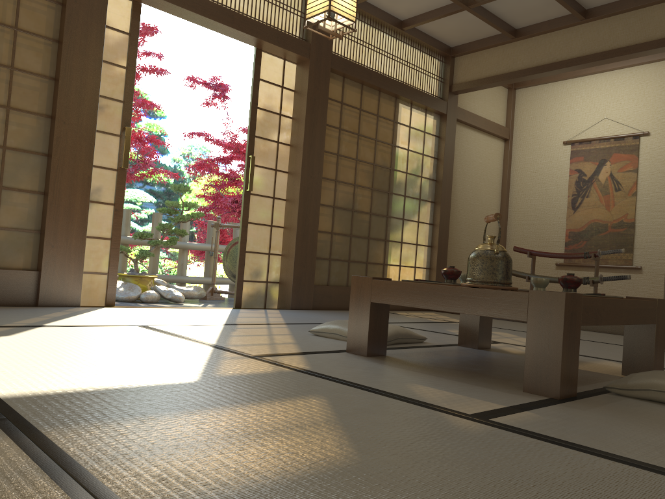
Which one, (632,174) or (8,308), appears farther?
(632,174)

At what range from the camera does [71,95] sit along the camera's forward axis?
3.74 m

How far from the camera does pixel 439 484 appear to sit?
103 cm

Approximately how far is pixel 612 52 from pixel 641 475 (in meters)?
5.03

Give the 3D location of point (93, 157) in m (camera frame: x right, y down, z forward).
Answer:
(-1.68, -0.65, 4.05)

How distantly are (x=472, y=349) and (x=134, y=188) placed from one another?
882 centimetres

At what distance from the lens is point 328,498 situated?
3.03ft

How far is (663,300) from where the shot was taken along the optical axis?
2.53 m

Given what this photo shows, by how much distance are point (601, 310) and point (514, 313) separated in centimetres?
34

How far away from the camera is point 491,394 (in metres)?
1.89

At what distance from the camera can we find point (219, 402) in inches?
59.1

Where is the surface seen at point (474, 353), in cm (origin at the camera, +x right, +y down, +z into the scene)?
(72, 53, 294)

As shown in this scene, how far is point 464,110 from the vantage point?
6.74m

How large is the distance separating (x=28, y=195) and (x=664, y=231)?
595cm

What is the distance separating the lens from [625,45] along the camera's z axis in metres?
5.19

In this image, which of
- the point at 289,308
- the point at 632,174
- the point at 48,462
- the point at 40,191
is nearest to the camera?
the point at 48,462

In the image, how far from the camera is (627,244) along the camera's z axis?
632cm

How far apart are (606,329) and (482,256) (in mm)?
3455

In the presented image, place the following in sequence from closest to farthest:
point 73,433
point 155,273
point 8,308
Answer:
point 73,433 < point 8,308 < point 155,273

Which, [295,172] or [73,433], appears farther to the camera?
[295,172]

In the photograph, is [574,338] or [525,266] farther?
[525,266]

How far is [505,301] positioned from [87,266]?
10.1ft

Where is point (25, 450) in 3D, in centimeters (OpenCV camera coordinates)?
(-55, 36, 104)
